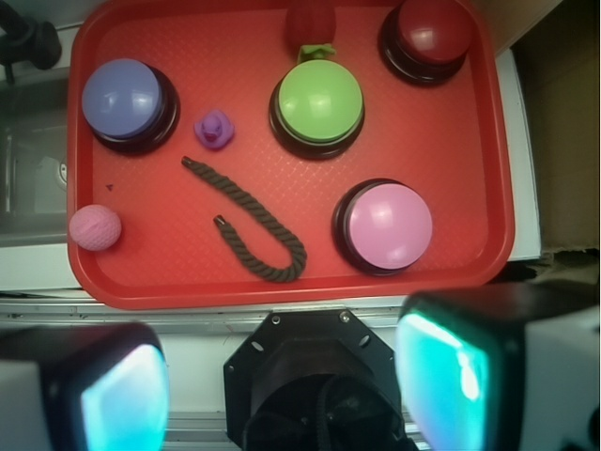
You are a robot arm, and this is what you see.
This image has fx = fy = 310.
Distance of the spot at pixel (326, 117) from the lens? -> I'd estimate 25.2 centimetres.
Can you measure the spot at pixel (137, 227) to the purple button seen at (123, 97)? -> roughly 11.4 centimetres
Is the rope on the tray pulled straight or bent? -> The rope is bent into a curved hook shape.
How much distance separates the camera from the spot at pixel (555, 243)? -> Its depth is about 28.3 centimetres.
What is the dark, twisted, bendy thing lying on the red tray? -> It is a short piece of rope.
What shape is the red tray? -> A rectangle with rounded corners.
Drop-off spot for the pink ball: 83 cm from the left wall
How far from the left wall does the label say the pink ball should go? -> The label says it should go 83 cm from the left wall.
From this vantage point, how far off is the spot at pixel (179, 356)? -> 28.1 centimetres, roughly.
